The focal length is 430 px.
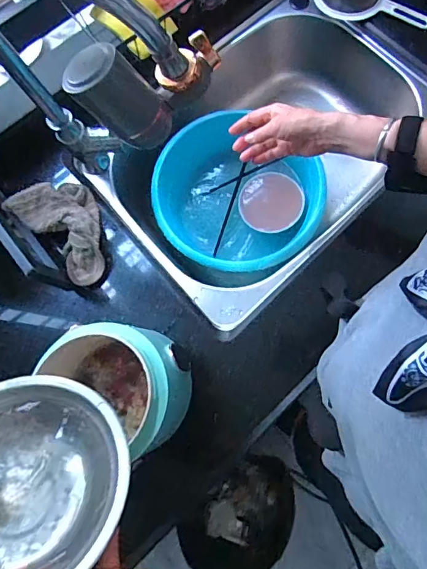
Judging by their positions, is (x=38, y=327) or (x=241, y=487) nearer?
(x=38, y=327)

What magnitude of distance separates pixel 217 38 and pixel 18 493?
29.67 inches

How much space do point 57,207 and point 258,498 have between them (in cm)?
90.8

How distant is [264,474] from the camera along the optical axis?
1.224 metres

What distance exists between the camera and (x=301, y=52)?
0.808 metres

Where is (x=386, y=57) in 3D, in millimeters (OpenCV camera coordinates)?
(312, -410, 690)

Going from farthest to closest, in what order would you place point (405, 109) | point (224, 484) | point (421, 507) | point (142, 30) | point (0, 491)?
point (224, 484), point (405, 109), point (0, 491), point (142, 30), point (421, 507)

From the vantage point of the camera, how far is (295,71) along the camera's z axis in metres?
0.847

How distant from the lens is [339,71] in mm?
828

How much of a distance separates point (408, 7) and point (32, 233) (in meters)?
0.739

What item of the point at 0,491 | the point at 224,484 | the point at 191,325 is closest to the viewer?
the point at 0,491

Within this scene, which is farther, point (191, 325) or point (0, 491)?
point (191, 325)

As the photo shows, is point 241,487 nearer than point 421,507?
No

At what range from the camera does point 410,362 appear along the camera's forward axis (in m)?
0.212

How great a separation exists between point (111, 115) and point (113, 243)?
0.288m

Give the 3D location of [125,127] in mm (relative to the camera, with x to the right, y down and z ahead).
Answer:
(-89, -165, 439)

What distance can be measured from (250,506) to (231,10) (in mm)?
1152

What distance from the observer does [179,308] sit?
65.6 centimetres

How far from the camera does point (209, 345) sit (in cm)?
65.5

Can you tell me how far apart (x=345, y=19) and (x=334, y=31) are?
63mm

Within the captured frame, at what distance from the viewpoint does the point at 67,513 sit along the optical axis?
16.04 inches

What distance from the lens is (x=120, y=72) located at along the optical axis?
0.403m

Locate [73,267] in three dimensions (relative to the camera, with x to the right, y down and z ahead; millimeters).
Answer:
(-201, -32, 673)
